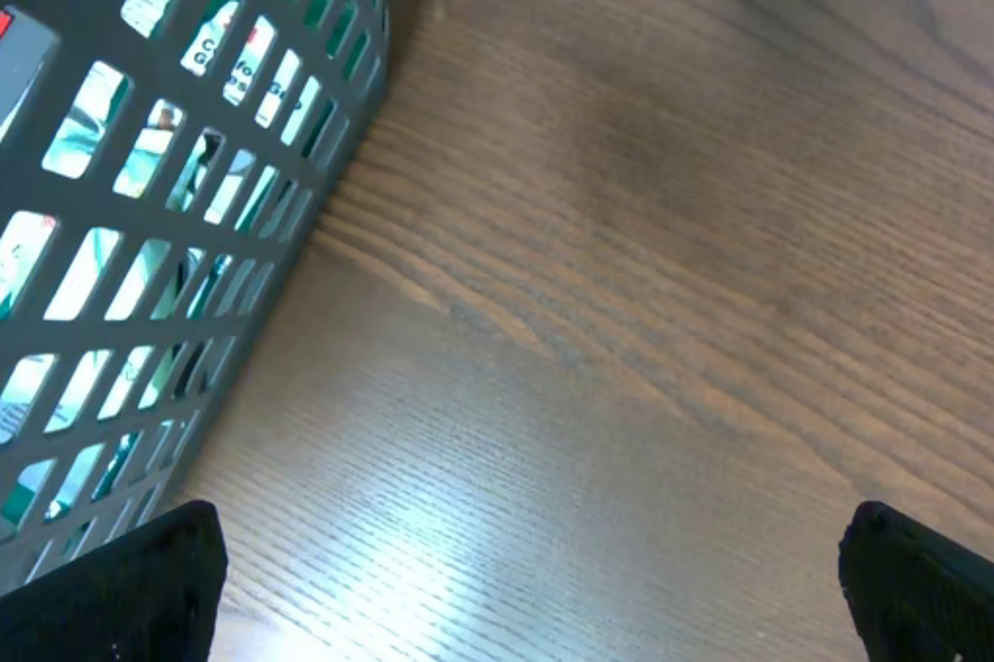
How far forward must the end effector still travel before its fingertips draw level with the grey basket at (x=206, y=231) in centimetres? Roughly is fine. Number only.
Answer: 14
The grey basket on the left side of the tool?
Answer: yes
